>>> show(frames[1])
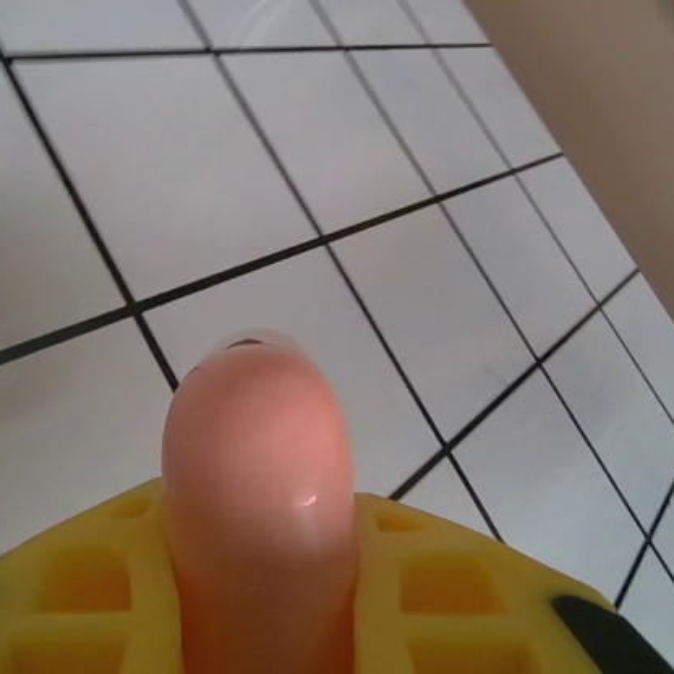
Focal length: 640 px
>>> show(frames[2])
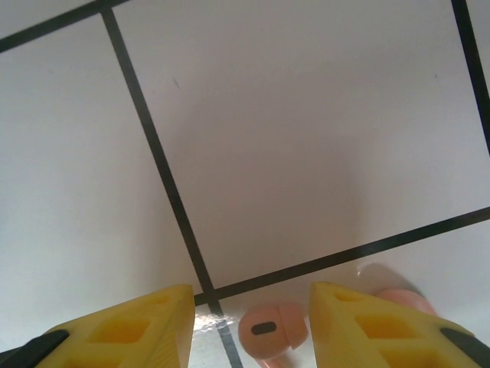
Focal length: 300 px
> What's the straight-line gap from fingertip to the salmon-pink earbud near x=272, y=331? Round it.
0.01 metres
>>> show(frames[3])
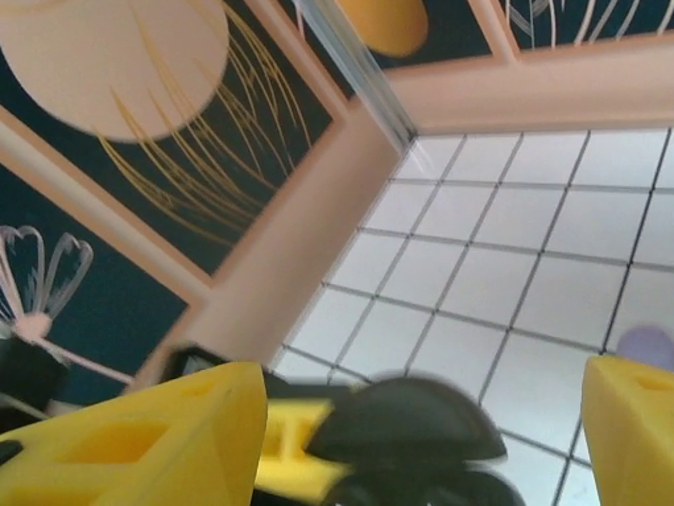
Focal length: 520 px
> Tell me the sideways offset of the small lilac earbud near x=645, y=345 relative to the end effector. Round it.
right by 0.20 metres
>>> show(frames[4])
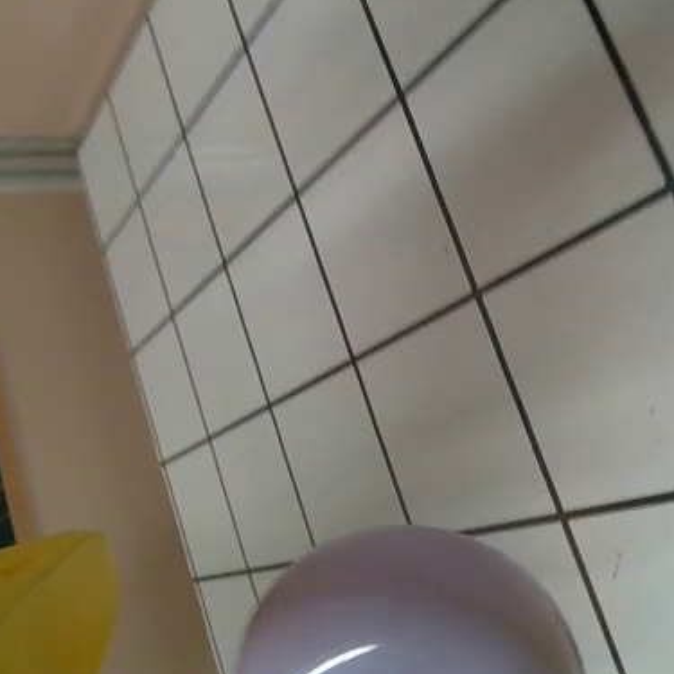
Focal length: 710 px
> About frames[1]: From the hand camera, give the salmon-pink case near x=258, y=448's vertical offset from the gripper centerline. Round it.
up by 0.03 metres
